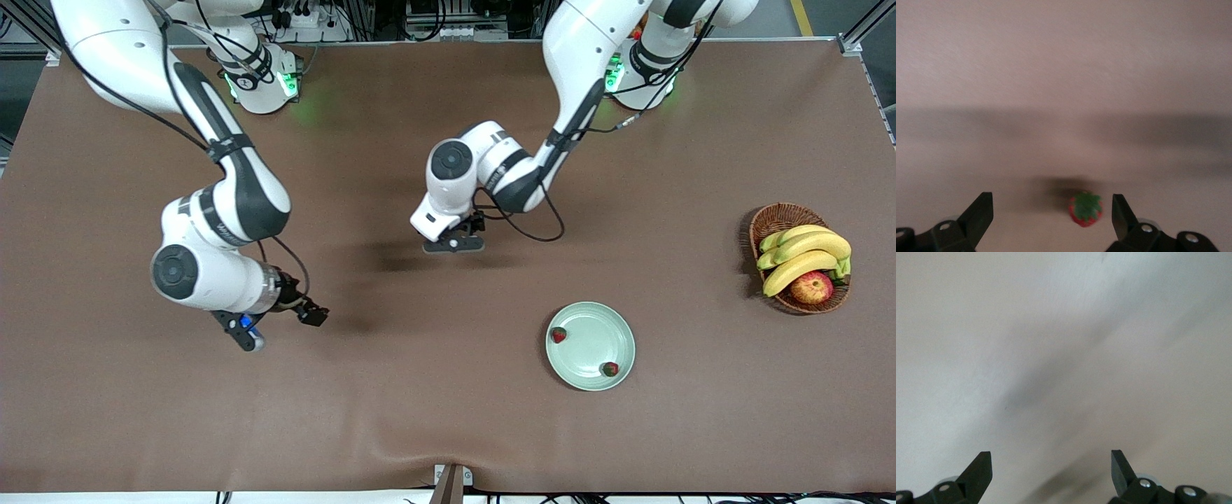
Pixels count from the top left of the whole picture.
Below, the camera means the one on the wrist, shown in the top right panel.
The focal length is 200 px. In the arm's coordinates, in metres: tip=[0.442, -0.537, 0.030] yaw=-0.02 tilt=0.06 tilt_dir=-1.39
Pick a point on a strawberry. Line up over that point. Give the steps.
Strawberry: at (1085, 208)
Spot straight below the gripper: (1055, 186)
Error right in the image ≈ 0.028 m
Error up in the image ≈ -0.010 m
Image right, in the arm's axes = (cos(yaw), sin(yaw)) = (cos(-0.02), sin(-0.02)) = (1.000, -0.020)
Image up, in the arm's axes = (-sin(yaw), cos(yaw)) = (0.020, 1.000)
Move = error right * image right + error up * image up = 0.028 * (1.000, -0.020) + (-0.010) * (0.020, 1.000) = (0.028, -0.011) m
Goal = tip + move = (0.442, -0.537) + (0.028, -0.011) = (0.470, -0.548) m
Distance to move = sqrt(0.028^2 + (-0.011)^2) = 0.030 m
Already lined up (within 0.02 m)? 0.030 >= 0.02, so no
